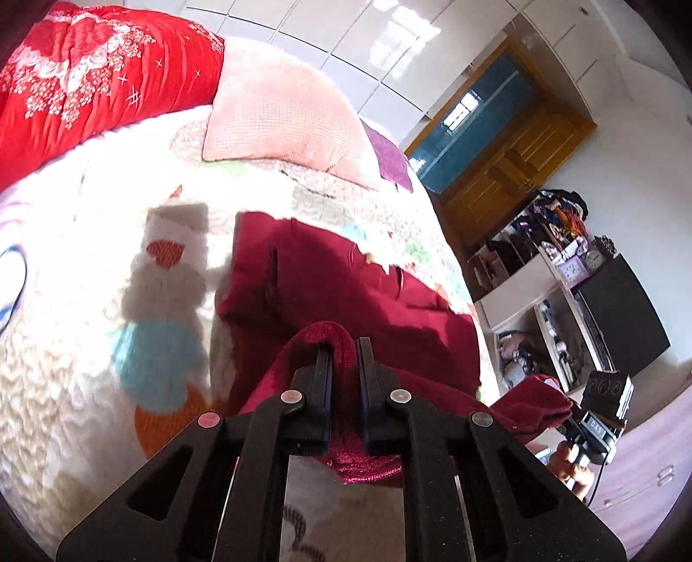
which one is more distant the purple cloth near (392, 160) or the wooden door near (510, 173)
Format: JSON
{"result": "wooden door"}
Measure the straight-line distance from the wooden door near (510, 173) to the dark red garment near (346, 281). Use m. Format: JSON
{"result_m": 2.85}
Where along the depth axis is the dark red garment near (346, 281), counting from the camera (m)? Format: JSON
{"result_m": 0.35}
How far away from the viewer does pixel (493, 183) sit (m)? Format: JSON
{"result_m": 2.45}
Depth check: which is nearer the camera, the pink pillow near (276, 117) or pixel (181, 270)? Format: JSON
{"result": "pixel (181, 270)"}
